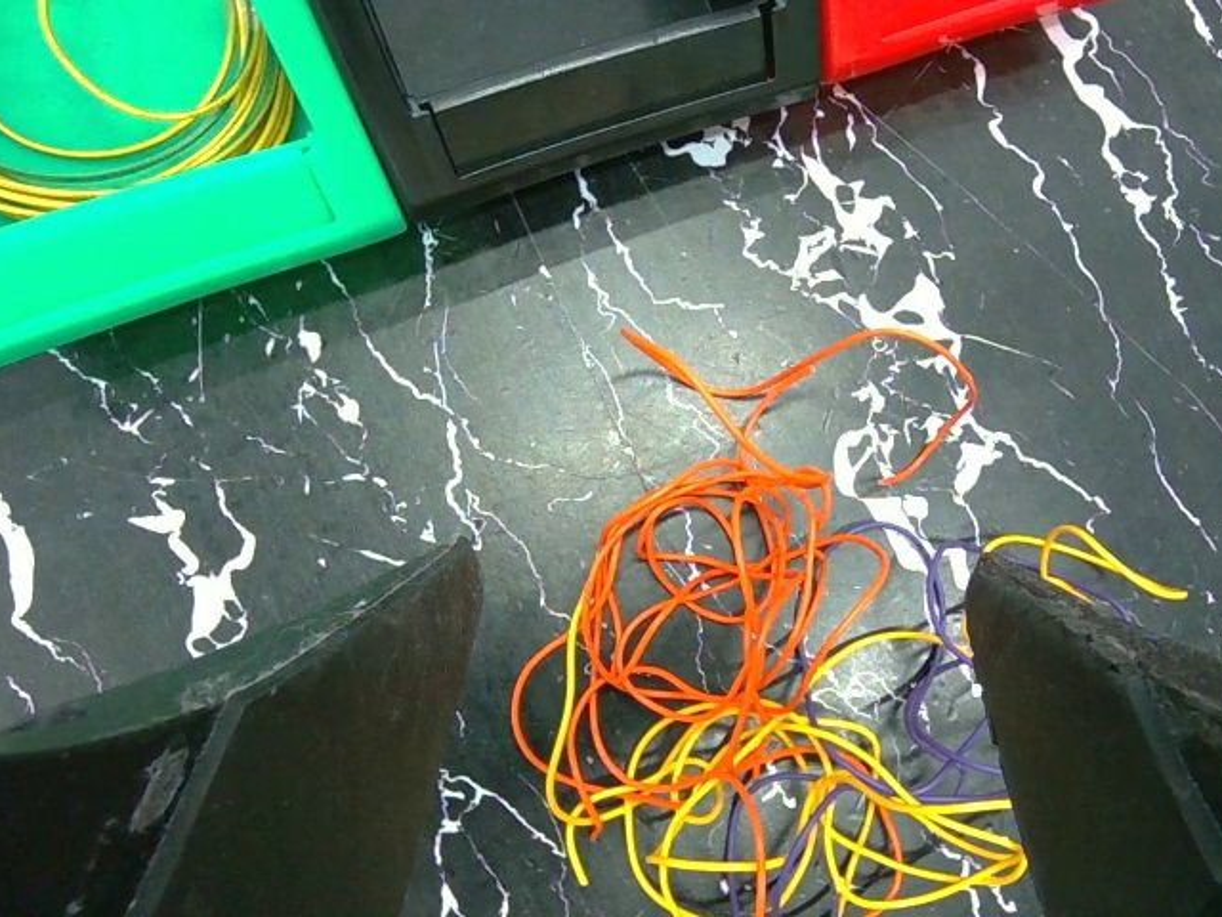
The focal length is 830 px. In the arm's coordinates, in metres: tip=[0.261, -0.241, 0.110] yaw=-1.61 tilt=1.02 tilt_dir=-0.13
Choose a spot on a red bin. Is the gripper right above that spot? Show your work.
Red bin: pixel (894, 42)
Going straight down, the gripper lands at: (674, 570)
Error right in the picture ≈ 0.057 m
Error up in the picture ≈ 0.147 m
Picture right, in the arm's axes = (cos(yaw), sin(yaw)) = (cos(-1.61), sin(-1.61)) = (-0.039, -0.999)
Picture up, in the arm's axes = (-sin(yaw), cos(yaw)) = (0.999, -0.039)
Move = error right * picture right + error up * picture up = 0.057 * (-0.039, -0.999) + 0.147 * (0.999, -0.039) = (0.145, -0.063) m
Goal = tip + move = (0.261, -0.241) + (0.145, -0.063) = (0.406, -0.304) m
Distance to move = sqrt(0.145^2 + (-0.063)^2) = 0.158 m
Lined up (within 0.02 m)? 0.158 >= 0.02, so no
